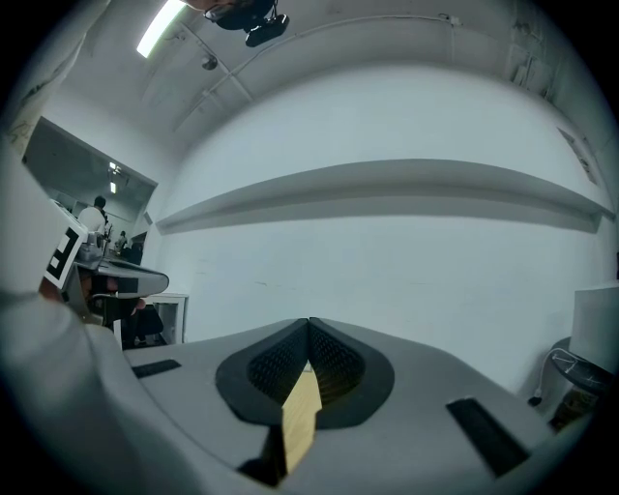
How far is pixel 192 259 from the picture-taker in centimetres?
109.5

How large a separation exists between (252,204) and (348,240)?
26.70 inches

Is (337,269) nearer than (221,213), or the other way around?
(337,269)

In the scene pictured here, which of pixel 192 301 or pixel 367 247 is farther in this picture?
pixel 192 301

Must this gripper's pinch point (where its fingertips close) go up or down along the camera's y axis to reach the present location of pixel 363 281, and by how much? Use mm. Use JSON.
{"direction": "down", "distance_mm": 89}

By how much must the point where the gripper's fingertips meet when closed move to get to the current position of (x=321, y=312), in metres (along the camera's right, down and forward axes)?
(0.063, 0.229, 0.481)

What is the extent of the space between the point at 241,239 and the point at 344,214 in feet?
2.137

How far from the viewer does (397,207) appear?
1.880 ft

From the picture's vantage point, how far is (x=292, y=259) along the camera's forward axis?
0.705 m

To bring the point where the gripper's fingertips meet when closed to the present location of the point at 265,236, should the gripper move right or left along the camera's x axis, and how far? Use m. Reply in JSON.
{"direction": "left", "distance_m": 0.238}

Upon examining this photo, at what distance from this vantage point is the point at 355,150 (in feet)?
1.712

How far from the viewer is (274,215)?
2.710ft

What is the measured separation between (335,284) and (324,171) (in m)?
0.489

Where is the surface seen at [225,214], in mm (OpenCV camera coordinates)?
(-644, -255, 1036)

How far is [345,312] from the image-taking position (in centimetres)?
55.2

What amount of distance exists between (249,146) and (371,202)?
2.982 ft

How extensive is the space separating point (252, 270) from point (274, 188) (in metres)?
0.471

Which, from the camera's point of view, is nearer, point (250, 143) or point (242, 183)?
point (242, 183)

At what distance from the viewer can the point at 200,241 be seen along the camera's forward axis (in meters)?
1.105

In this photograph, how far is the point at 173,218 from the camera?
135.4 cm

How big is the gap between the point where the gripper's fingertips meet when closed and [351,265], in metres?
0.521

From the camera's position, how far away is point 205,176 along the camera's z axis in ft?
3.475

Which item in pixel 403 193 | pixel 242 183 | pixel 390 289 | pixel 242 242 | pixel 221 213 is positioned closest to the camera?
pixel 390 289

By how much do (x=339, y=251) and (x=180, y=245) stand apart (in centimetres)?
167.8

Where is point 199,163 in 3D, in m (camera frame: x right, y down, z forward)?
(-1.206, -0.923, 1.268)

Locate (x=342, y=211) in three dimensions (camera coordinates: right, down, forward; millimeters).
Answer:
(163, -168, 668)

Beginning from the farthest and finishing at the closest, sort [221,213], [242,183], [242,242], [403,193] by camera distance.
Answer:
[221,213] > [242,242] > [242,183] > [403,193]
